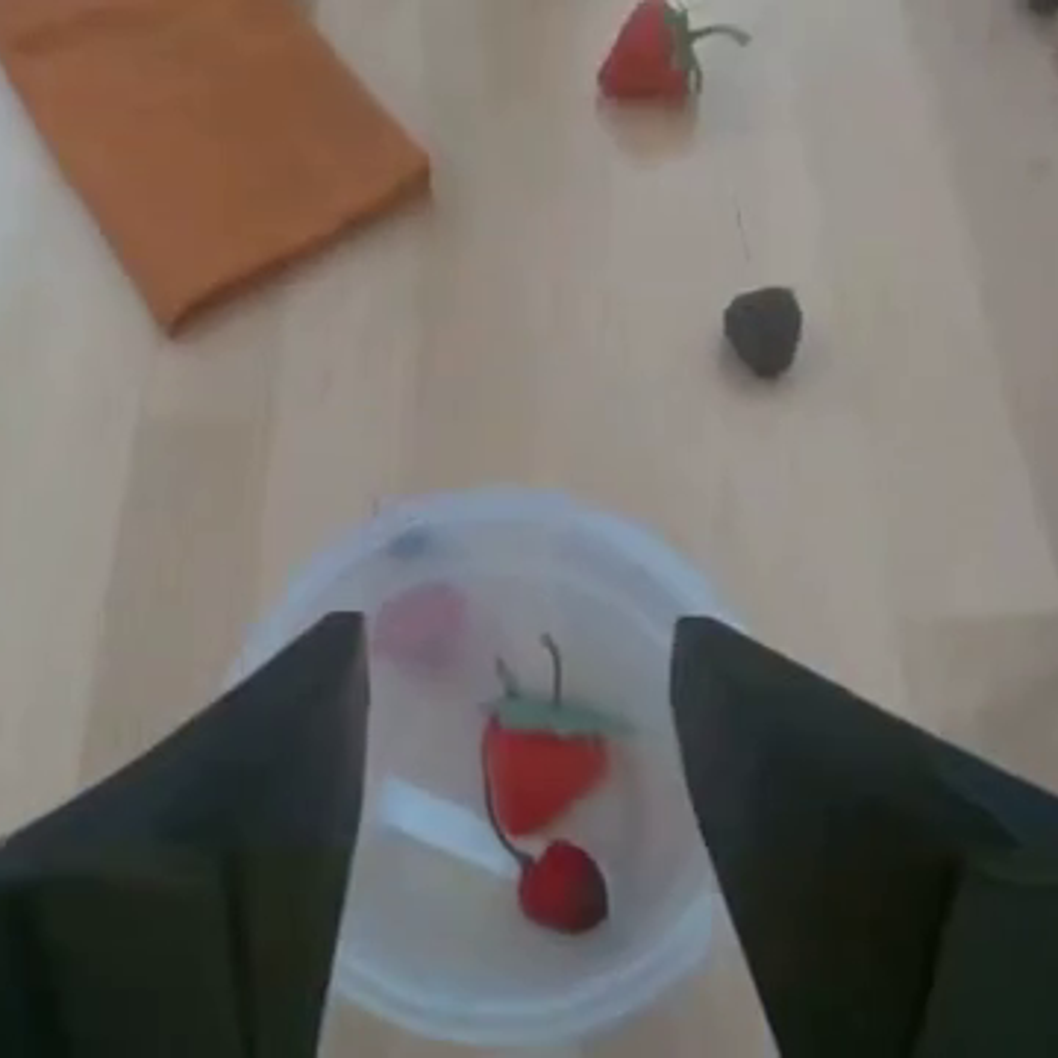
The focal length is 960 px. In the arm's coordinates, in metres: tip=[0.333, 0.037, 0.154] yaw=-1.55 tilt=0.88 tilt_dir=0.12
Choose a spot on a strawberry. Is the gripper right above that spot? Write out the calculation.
Strawberry: pixel (539, 765)
Where the gripper would land: (539, 894)
Offset right in the image ≈ 0.002 m
Offset up in the image ≈ 0.029 m
Image right, in the arm's axes = (cos(yaw), sin(yaw)) = (cos(-1.55), sin(-1.55)) = (0.021, -1.000)
Image up, in the arm's axes = (-sin(yaw), cos(yaw)) = (1.000, 0.021)
Move = offset right × image right + offset up × image up = 0.002 × (0.021, -1.000) + 0.029 × (1.000, 0.021) = (0.029, -0.001) m
New position = tip + move = (0.333, 0.037) + (0.029, -0.001) = (0.362, 0.036) m
Length of the move = √(0.029² + (-0.001)²) = 0.029 m
Lined up (within 0.02 m)? 0.029 ≥ 0.02, so no
